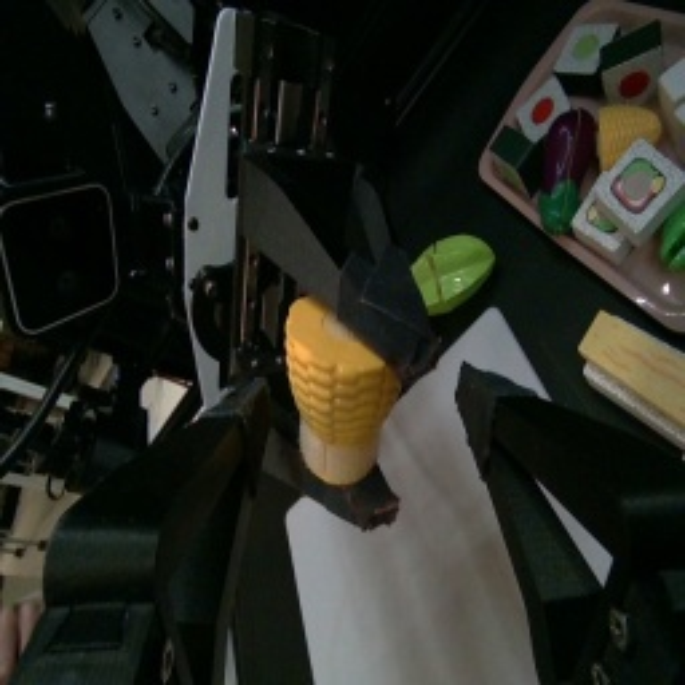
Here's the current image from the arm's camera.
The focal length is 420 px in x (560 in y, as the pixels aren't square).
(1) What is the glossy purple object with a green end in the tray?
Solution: It is a toy eggplant.
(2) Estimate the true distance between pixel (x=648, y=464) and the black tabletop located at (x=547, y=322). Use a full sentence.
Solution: The direct distance between pixel (x=648, y=464) and the black tabletop located at (x=547, y=322) works out to 28.0 centimetres.
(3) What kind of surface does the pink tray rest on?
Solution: A black tabletop.
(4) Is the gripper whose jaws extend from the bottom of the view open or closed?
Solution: The gripper is open.
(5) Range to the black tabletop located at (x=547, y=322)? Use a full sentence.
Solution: In this image, the depth of the black tabletop located at (x=547, y=322) is roughly 33.7 centimetres.
